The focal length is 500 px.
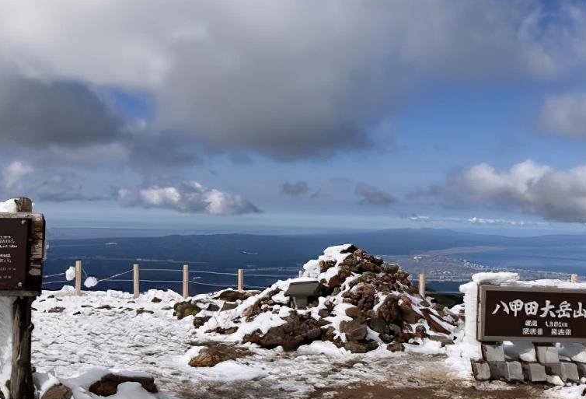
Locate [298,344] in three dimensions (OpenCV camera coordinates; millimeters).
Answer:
(139, 3330, 11375)

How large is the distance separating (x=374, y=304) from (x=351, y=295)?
0.66 m

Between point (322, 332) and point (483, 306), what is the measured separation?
4.05 meters

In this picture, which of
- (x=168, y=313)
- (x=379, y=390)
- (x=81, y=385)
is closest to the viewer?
(x=81, y=385)

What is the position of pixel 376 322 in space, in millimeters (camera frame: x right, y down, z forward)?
(2072, 3052, 12237)

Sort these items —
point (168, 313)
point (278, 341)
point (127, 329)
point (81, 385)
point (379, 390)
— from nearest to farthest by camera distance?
point (81, 385)
point (379, 390)
point (278, 341)
point (127, 329)
point (168, 313)

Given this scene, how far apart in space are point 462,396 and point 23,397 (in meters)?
6.34

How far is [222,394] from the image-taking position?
25.5ft

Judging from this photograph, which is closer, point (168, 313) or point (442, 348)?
point (442, 348)

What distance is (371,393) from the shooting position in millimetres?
8051

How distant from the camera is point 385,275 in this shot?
14902 millimetres

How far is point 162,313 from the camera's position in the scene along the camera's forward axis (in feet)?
54.0

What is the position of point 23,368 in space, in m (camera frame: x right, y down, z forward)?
(-3.37, 2.12, 6.31)

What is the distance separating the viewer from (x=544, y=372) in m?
8.76

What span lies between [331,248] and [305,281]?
3185 mm

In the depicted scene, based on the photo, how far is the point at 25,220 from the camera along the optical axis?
659 cm

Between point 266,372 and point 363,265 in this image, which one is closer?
point 266,372

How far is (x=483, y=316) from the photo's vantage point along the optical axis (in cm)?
915

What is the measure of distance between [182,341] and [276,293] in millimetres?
3357

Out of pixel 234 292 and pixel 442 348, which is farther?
pixel 234 292

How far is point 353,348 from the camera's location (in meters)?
11.0

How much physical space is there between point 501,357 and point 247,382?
474 cm

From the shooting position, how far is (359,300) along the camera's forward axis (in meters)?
13.0
